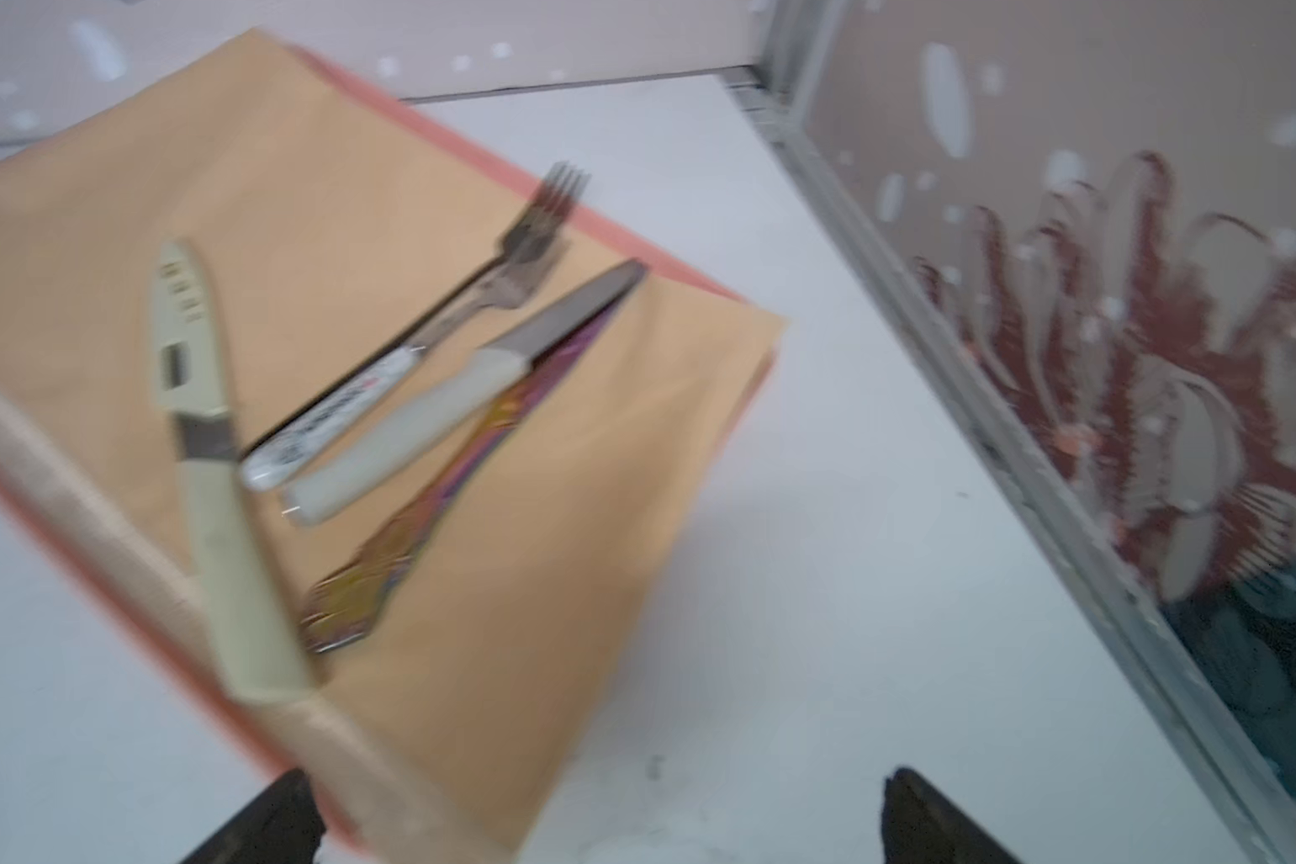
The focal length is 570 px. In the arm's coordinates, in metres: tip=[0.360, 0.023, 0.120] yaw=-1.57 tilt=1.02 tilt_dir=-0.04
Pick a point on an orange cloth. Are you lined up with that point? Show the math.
Orange cloth: at (396, 235)
Going straight down, the gripper lands at: (565, 823)
Gap right in the picture ≈ -0.098 m
Gap up in the picture ≈ 0.251 m
Picture right, in the arm's axes = (cos(yaw), sin(yaw)) = (cos(-1.57), sin(-1.57)) = (0.001, -1.000)
Picture up, in the arm's axes = (-sin(yaw), cos(yaw)) = (1.000, 0.001)
Move = gap right · picture right + gap up · picture up = -0.098 · (0.001, -1.000) + 0.251 · (1.000, 0.001) = (0.251, 0.098) m
Goal = tip + move = (0.360, 0.023) + (0.251, 0.098) = (0.611, 0.121) m
Length of the move = √(0.251² + 0.098²) = 0.269 m
Lined up (within 0.02 m)? 0.269 ≥ 0.02, so no
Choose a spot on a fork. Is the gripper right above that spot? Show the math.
Fork: at (526, 235)
Going straight down, the gripper lands at: (565, 823)
Gap right in the picture ≈ -0.030 m
Gap up in the picture ≈ 0.257 m
Picture right, in the arm's axes = (cos(yaw), sin(yaw)) = (cos(-1.57), sin(-1.57)) = (0.001, -1.000)
Picture up, in the arm's axes = (-sin(yaw), cos(yaw)) = (1.000, 0.001)
Move = gap right · picture right + gap up · picture up = -0.030 · (0.001, -1.000) + 0.257 · (1.000, 0.001) = (0.257, 0.030) m
Goal = tip + move = (0.360, 0.023) + (0.257, 0.030) = (0.617, 0.053) m
Length of the move = √(0.257² + 0.030²) = 0.259 m
Lined up (within 0.02 m)? 0.259 ≥ 0.02, so no
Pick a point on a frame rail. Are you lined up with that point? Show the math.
Frame rail: at (1007, 431)
Going straight down, the gripper lands at: (565, 823)
Gap right in the picture ≈ 0.238 m
Gap up in the picture ≈ 0.178 m
Picture right, in the arm's axes = (cos(yaw), sin(yaw)) = (cos(-1.57), sin(-1.57)) = (0.001, -1.000)
Picture up, in the arm's axes = (-sin(yaw), cos(yaw)) = (1.000, 0.001)
Move = gap right · picture right + gap up · picture up = 0.238 · (0.001, -1.000) + 0.178 · (1.000, 0.001) = (0.178, -0.238) m
Goal = tip + move = (0.360, 0.023) + (0.178, -0.238) = (0.538, -0.215) m
Length of the move = √(0.178² + (-0.238)²) = 0.297 m
Lined up (within 0.02 m)? 0.297 ≥ 0.02, so no
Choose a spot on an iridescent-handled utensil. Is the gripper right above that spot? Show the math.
Iridescent-handled utensil: at (396, 543)
Going straight down, the gripper lands at: (565, 823)
Gap right in the picture ≈ -0.068 m
Gap up in the picture ≈ 0.085 m
Picture right, in the arm's axes = (cos(yaw), sin(yaw)) = (cos(-1.57), sin(-1.57)) = (0.001, -1.000)
Picture up, in the arm's axes = (-sin(yaw), cos(yaw)) = (1.000, 0.001)
Move = gap right · picture right + gap up · picture up = -0.068 · (0.001, -1.000) + 0.085 · (1.000, 0.001) = (0.085, 0.068) m
Goal = tip + move = (0.360, 0.023) + (0.085, 0.068) = (0.445, 0.091) m
Length of the move = √(0.085² + 0.068²) = 0.109 m
Lined up (within 0.02 m)? 0.109 ≥ 0.02, so no
